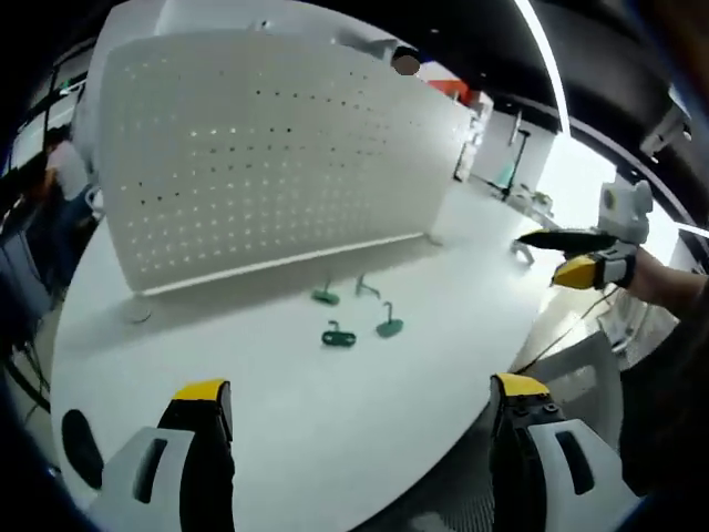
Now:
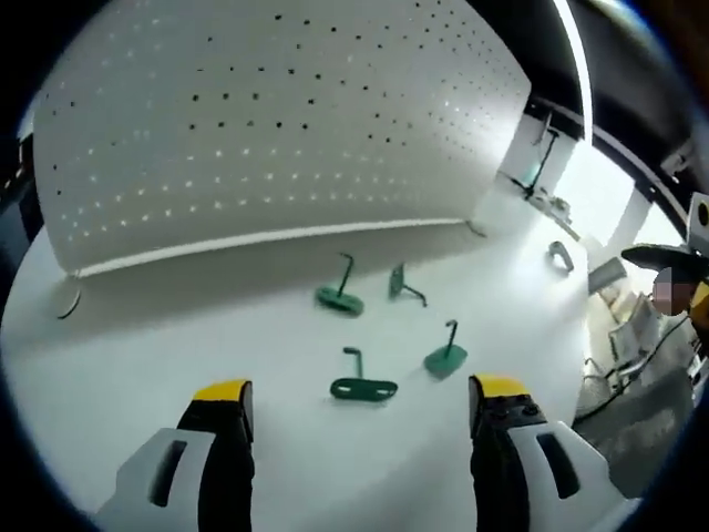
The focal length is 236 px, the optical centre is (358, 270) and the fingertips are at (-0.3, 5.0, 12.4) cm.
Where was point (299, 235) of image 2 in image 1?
[297, 260]
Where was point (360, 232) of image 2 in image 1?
[340, 253]
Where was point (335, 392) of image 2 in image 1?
[323, 341]
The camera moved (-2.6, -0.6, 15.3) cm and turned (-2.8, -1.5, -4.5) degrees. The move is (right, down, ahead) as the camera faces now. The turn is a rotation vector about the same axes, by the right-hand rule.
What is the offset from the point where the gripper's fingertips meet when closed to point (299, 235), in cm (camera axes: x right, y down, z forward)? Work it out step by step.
Match in image 1: (297, 260)
Lens distortion: small
Corrected for the turn = (297, 260) rotated by (2.8, 1.5, 4.5) degrees = (305, 244)
Disparity in y = 244 - 235 = 9 px, too small to triangulate
Depth ≈ 26.7 cm
Right of the camera ≈ -6.8 cm
Down from the camera ≈ -4.1 cm
From the fingertips = (right, down, depth) - fingertips = (-6.8, -4.1, 26.7) - (-0.3, 5.0, 12.4) = (-6.5, -9.1, 14.3) cm
Between the fingers? no
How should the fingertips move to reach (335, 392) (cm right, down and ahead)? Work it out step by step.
Match in image 1: (323, 341)
Lens distortion: too large to triangulate
Depth ≈ 13.6 cm
Right of the camera ≈ -1.5 cm
Down from the camera ≈ 7.8 cm
From the fingertips = (right, down, depth) - fingertips = (-1.5, 7.8, 13.6) - (-0.3, 5.0, 12.4) = (-1.2, 2.8, 1.2) cm
Between the fingers? no
